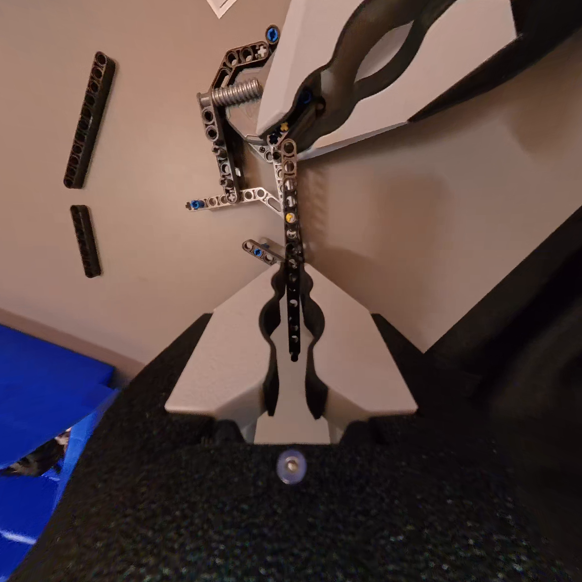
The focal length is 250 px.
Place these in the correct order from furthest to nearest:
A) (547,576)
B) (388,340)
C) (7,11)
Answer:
(7,11), (388,340), (547,576)

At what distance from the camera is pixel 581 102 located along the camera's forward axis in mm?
162

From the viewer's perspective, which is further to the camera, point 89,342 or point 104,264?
point 89,342

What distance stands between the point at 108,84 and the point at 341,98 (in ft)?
0.49

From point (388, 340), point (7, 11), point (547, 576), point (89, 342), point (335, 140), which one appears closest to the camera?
point (547, 576)

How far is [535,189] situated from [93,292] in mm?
352

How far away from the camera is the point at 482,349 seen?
227mm

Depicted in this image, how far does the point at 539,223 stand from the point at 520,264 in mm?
35

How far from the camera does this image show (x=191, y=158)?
0.18 m

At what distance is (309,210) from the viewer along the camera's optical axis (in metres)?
0.19

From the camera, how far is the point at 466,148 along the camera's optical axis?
6.80 inches

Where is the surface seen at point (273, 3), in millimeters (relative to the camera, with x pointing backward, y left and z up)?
(-150, 10, 169)

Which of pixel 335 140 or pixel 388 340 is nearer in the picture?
pixel 388 340

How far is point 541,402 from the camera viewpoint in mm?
191

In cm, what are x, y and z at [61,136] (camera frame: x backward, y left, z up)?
(-17.7, 15.8, 10.6)

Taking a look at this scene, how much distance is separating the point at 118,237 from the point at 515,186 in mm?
298

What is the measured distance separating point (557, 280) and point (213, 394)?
11.00 inches

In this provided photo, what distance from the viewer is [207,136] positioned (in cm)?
14.0

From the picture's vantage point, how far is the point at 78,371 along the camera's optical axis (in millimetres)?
218

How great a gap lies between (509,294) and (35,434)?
1.196 ft

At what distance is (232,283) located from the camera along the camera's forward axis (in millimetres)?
211

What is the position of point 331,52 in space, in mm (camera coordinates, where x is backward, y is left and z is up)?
(-100, -16, 93)

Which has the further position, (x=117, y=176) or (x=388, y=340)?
(x=117, y=176)
